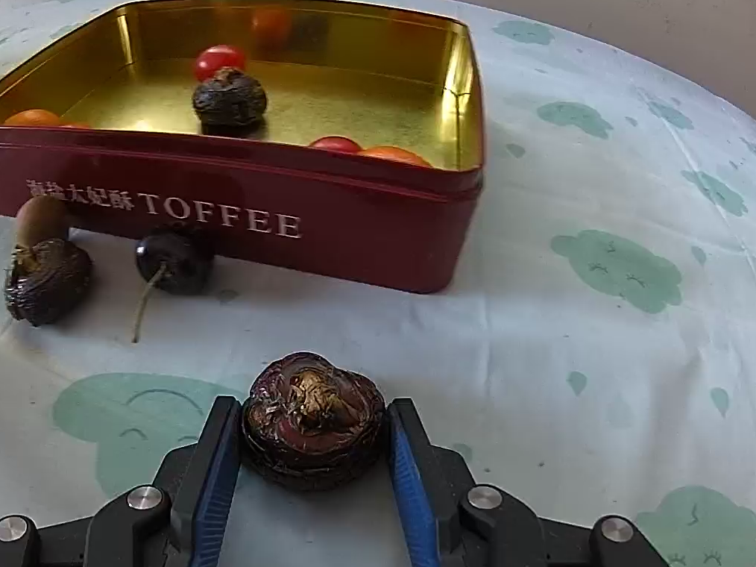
Measure how far the dark fruit at (x=313, y=421) and the tomato at (x=222, y=54) are from each other. Tell me briefly.

The distance of the dark fruit at (x=313, y=421) from the tomato at (x=222, y=54) is about 8.7 inches.

What's the grasp width for the dark fruit at (x=313, y=421)? Tell me briefly.

A grasp on the dark fruit at (x=313, y=421) requires a jaw opening of about 1.4 inches.

Guess how far the dark fruit at (x=313, y=421) is from the lens. Tell me briefly.

The depth of the dark fruit at (x=313, y=421) is 4.1 inches.

